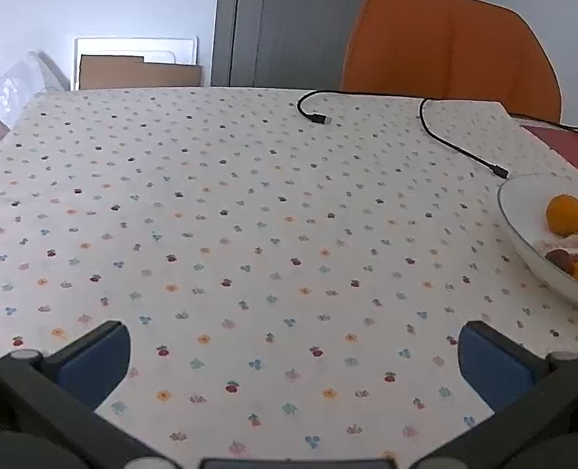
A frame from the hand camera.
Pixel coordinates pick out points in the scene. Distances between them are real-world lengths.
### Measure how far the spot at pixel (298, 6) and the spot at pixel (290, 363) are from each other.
roughly 174.7cm

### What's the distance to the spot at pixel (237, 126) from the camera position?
roughly 56.7cm

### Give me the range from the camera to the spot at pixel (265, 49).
roughly 183.1cm

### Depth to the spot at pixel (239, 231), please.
roughly 39.5cm

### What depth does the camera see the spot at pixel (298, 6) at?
roughly 176.0cm

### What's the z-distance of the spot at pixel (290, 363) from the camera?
roughly 28.8cm

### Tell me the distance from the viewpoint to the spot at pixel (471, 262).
roughly 39.2cm

